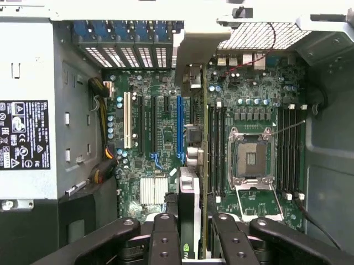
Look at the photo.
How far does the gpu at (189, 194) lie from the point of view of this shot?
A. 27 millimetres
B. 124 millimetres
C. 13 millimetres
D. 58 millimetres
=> B. 124 millimetres
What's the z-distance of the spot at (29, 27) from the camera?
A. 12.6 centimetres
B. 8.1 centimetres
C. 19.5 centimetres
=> C. 19.5 centimetres
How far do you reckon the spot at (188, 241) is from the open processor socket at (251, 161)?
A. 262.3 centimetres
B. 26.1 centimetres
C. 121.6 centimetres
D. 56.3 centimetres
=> B. 26.1 centimetres
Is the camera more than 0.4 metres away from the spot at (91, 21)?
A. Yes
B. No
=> B. No
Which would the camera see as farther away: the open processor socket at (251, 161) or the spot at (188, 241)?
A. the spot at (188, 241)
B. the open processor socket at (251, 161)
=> B. the open processor socket at (251, 161)
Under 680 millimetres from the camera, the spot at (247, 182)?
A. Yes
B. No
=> A. Yes
